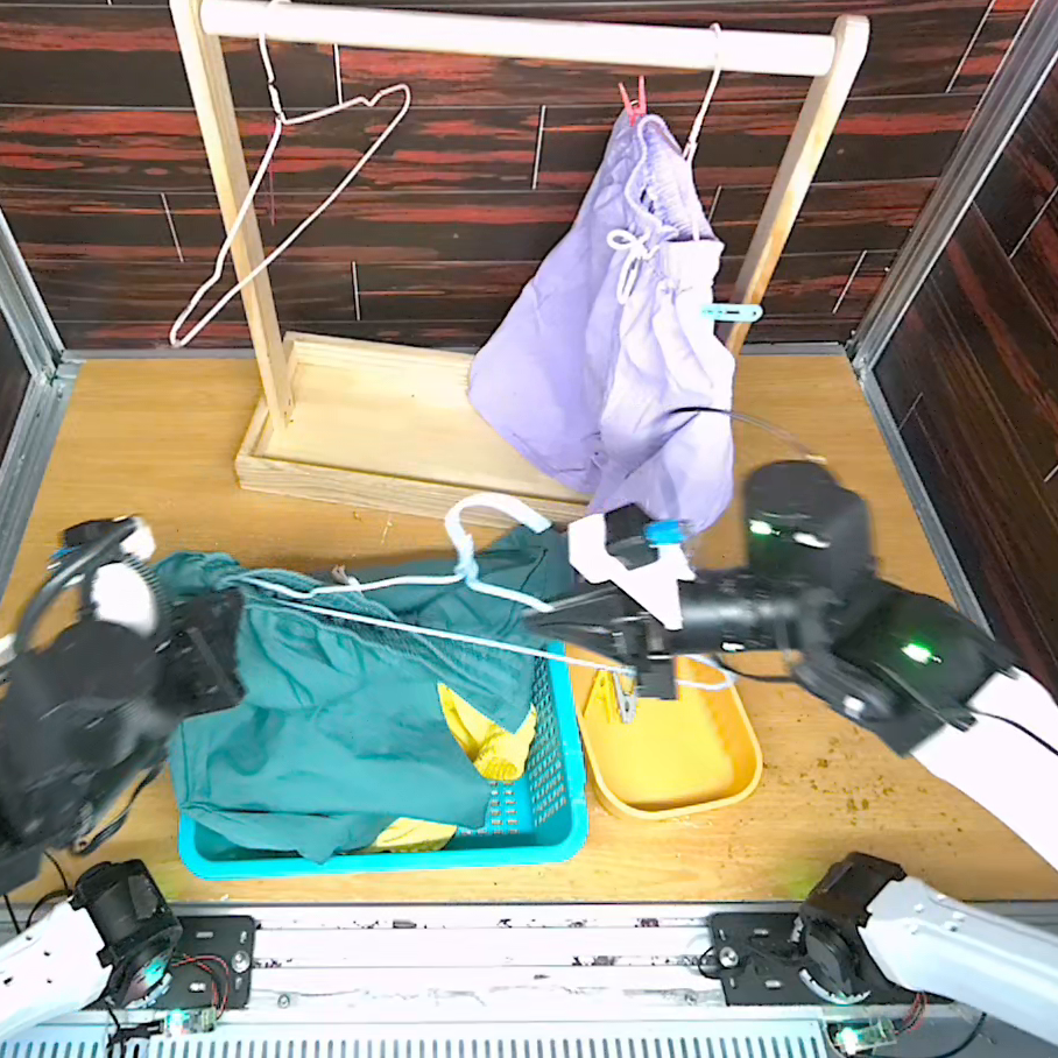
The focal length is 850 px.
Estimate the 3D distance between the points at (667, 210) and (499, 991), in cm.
73.4
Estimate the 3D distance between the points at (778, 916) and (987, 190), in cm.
84.4
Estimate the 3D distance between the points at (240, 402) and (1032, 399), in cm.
93.0
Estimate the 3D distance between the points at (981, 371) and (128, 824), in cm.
102.6
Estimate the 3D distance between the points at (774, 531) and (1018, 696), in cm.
15.2
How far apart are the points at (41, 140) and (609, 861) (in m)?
0.989
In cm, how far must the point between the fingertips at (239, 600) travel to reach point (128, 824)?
17.5
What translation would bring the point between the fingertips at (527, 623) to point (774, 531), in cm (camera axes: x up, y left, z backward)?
7.9, -13.0, 11.4
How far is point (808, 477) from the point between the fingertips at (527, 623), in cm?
21.5
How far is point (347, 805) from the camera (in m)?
0.722
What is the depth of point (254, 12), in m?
0.691
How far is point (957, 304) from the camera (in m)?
1.058
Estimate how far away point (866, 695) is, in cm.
47.8
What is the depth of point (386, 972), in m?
0.761
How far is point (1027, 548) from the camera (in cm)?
93.3
